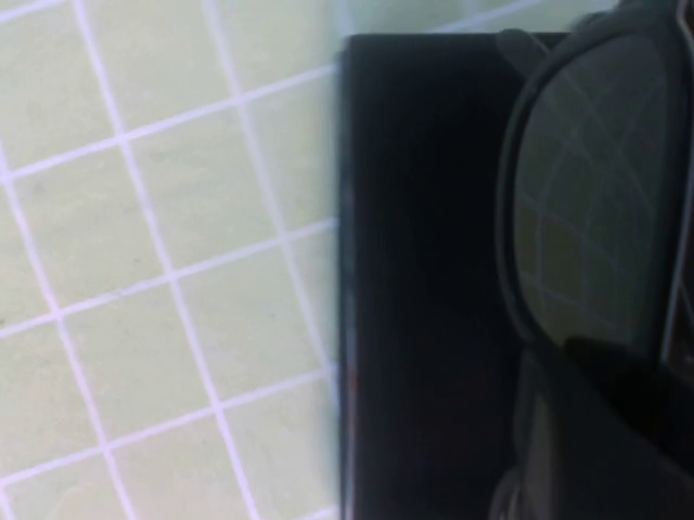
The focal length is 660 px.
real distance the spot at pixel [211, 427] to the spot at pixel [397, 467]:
2.5 inches
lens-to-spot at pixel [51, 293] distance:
8.5 inches
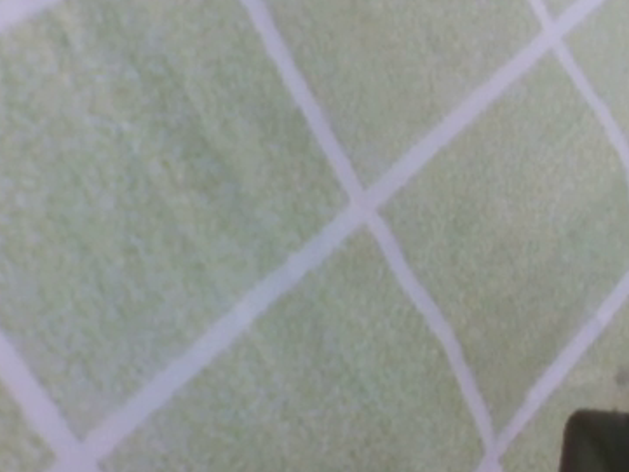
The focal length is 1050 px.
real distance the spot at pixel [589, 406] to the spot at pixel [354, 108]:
2.3 inches
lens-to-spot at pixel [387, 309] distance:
5.0 inches
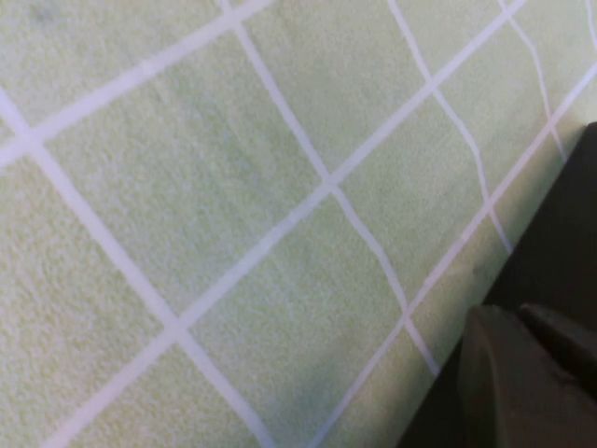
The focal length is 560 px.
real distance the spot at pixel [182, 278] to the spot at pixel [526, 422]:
2.4 inches
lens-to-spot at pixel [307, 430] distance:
4.6 inches
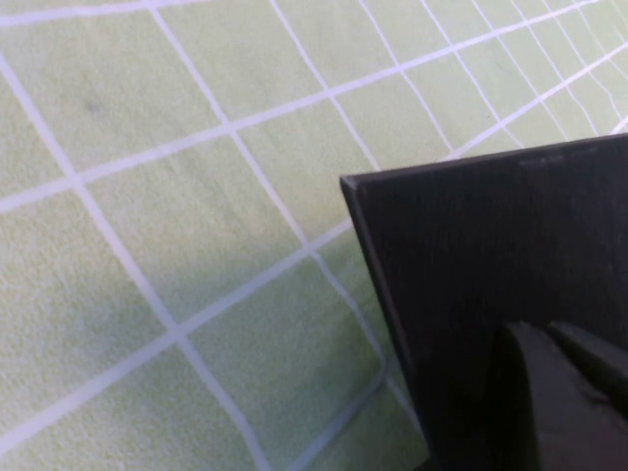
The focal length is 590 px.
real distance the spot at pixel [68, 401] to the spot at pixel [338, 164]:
4.1 inches
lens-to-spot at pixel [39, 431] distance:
4.1 inches
